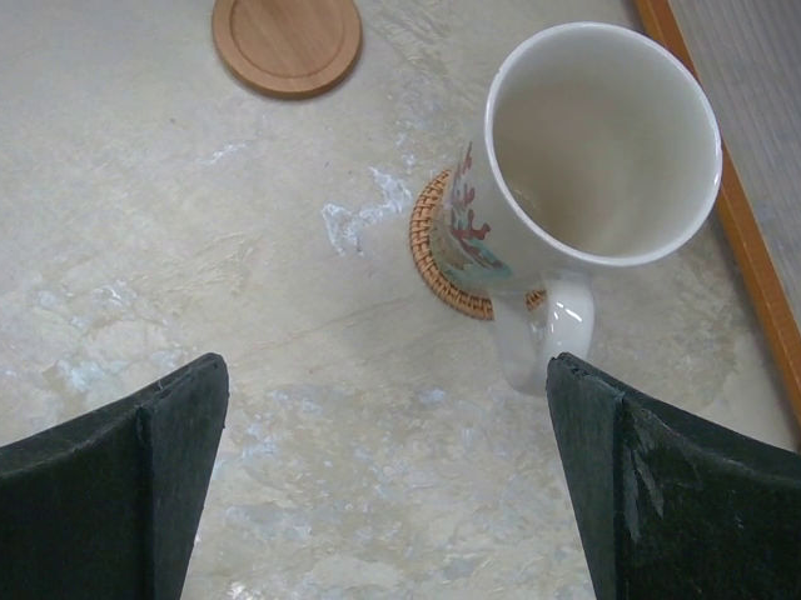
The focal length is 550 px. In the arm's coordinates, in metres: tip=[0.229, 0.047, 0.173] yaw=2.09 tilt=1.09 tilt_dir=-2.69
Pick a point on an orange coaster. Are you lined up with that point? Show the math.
Orange coaster: at (288, 40)
Where the gripper would land, going straight down: (354, 390)
Offset right in the image ≈ -0.044 m
Offset up in the image ≈ 0.209 m
Image right, in the arm's axes = (cos(yaw), sin(yaw)) = (cos(2.09), sin(2.09)) = (-0.496, 0.868)
Image up, in the arm's axes = (-sin(yaw), cos(yaw)) = (-0.868, -0.496)
Move = offset right × image right + offset up × image up = -0.044 × (-0.496, 0.868) + 0.209 × (-0.868, -0.496) = (-0.160, -0.142) m
Target = tip + move = (0.229, 0.047) + (-0.160, -0.142) = (0.069, -0.095) m
Distance to move = √((-0.160)² + (-0.142)²) = 0.214 m
Lined up (within 0.02 m)? 0.214 ≥ 0.02, so no
